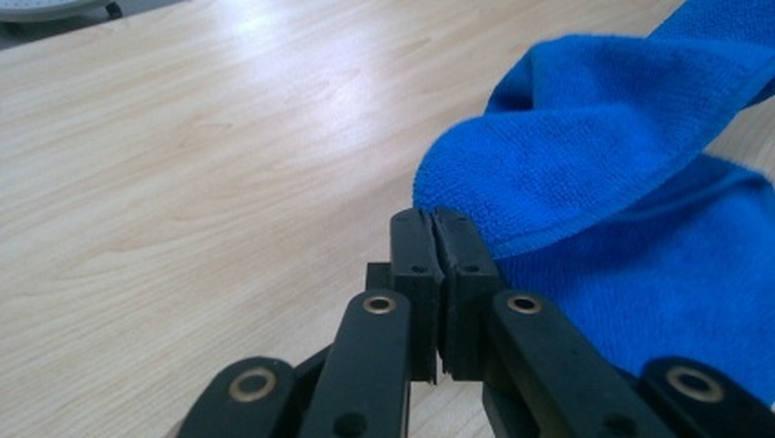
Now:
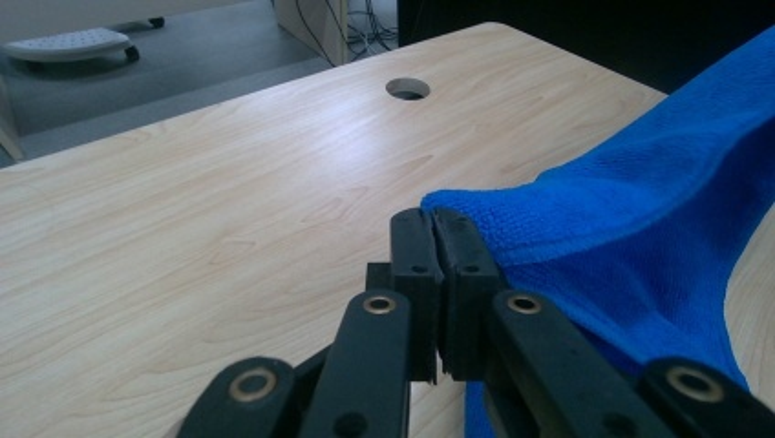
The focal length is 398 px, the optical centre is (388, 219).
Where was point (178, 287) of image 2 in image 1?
[142, 169]
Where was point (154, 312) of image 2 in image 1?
[115, 194]
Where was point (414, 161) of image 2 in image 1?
[410, 44]
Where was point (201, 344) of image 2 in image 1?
[169, 221]
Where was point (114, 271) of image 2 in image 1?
[69, 156]
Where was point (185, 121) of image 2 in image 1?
[152, 17]
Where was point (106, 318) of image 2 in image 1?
[60, 201]
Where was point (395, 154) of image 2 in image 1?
[389, 38]
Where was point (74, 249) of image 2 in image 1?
[23, 137]
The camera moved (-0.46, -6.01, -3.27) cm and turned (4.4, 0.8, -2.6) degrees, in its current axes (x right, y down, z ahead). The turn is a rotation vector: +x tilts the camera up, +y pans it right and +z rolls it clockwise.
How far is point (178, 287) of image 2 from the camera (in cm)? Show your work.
In image 1: (142, 169)
Lens distortion: small
Without the rotation = (142, 169) rotated by (-4.4, -0.8, 2.6) degrees = (138, 188)
Shift in y = 188 - 287 = -99 px
Pixels from centre = 188 - 219 = -31 px
Depth = (focal length * move down - pixels from centre * move ahead) / shift = (398 * (-6.01) - (-31) * (-3.27)) / (-99) = (-2391.98 - 101.37) / (-99) = -2493.35 / (-99) = 25.2 cm
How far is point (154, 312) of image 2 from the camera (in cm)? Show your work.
In image 1: (115, 194)
Lens distortion: small
Without the rotation = (115, 194) rotated by (-4.4, -0.8, 2.6) degrees = (108, 212)
Shift in y = 212 - 312 = -100 px
Pixels from centre = 212 - 219 = -7 px
Depth = (focal length * move down - pixels from centre * move ahead) / shift = (398 * (-6.01) - (-7) * (-3.27)) / (-100) = (-2391.98 - 22.89) / (-100) = -2414.87 / (-100) = 24.1 cm
